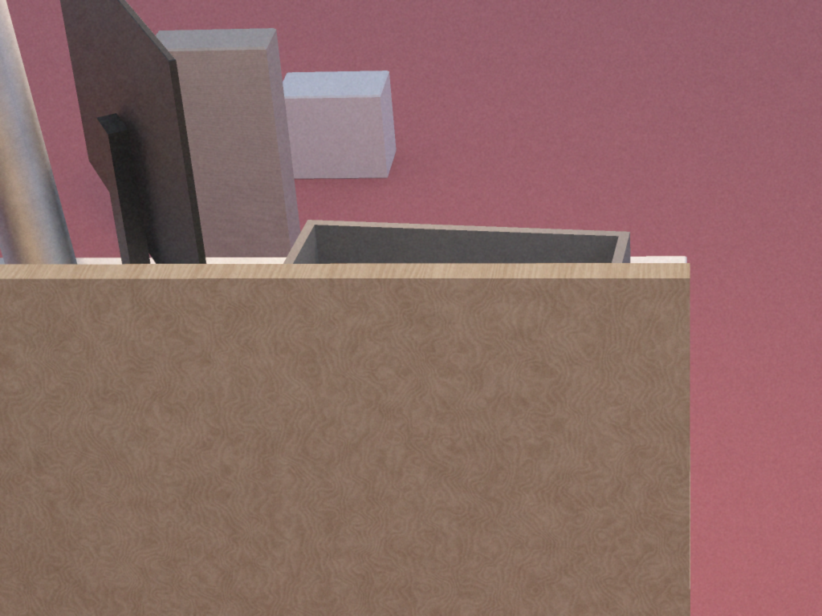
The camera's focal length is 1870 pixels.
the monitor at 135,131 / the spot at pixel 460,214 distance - 6.1 feet
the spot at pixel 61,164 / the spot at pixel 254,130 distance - 3.6 feet
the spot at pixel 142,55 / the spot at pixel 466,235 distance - 1.5 feet
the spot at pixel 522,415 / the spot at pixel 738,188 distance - 9.3 feet
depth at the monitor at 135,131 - 7.2 feet
